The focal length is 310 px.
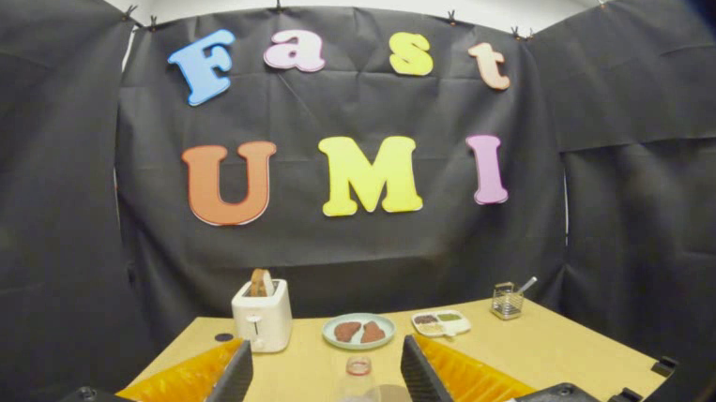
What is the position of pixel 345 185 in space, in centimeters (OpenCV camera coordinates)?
(-3.9, -6.1, 102.0)

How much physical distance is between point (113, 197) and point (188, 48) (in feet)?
2.375

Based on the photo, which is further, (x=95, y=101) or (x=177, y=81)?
(x=177, y=81)

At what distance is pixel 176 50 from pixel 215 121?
44.2 cm

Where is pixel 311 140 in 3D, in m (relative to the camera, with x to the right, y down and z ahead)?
(-0.155, -0.239, 1.017)

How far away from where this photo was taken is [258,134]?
0.986m

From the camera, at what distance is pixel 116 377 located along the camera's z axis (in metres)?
0.608

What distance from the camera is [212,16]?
95.9cm

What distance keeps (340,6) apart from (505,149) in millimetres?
974

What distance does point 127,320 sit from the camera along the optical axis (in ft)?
2.479

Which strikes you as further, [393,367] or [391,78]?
[391,78]

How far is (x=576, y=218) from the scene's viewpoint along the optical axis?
1117 millimetres

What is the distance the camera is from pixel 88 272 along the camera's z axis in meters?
0.648

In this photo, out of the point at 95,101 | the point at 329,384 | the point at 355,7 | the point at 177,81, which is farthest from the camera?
the point at 355,7

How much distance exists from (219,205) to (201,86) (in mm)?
523

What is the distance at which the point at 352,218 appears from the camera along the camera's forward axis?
1008 millimetres

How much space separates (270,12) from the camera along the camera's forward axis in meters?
1.011

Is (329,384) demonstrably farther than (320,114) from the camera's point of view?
No

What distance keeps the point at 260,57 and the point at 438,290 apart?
118.8cm

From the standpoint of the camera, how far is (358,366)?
1.007 ft

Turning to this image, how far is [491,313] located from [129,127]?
1.446m

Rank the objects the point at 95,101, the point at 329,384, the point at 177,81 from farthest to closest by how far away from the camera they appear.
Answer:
1. the point at 177,81
2. the point at 95,101
3. the point at 329,384

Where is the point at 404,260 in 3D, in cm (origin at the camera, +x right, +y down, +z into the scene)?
(16.3, 22.7, 102.1)
